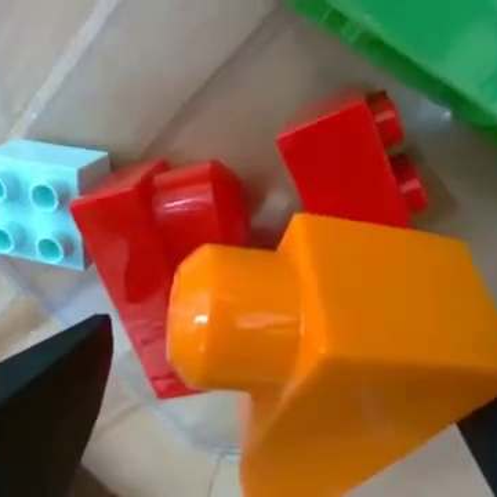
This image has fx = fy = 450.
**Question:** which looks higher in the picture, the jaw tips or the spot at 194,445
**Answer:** the jaw tips

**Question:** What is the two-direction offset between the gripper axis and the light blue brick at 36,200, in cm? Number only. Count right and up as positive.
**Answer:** -6.5, 2.7

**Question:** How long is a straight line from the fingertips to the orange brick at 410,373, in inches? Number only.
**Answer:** 1.8

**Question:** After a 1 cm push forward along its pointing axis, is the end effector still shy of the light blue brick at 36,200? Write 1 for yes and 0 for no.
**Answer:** 1

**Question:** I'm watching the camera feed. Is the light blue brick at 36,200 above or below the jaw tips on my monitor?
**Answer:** above

